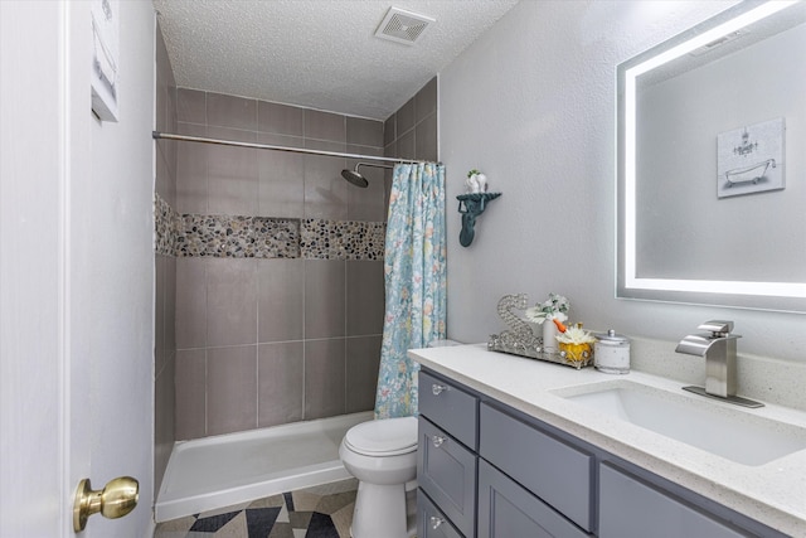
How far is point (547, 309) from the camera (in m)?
1.531
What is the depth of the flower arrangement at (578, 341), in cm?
136.8
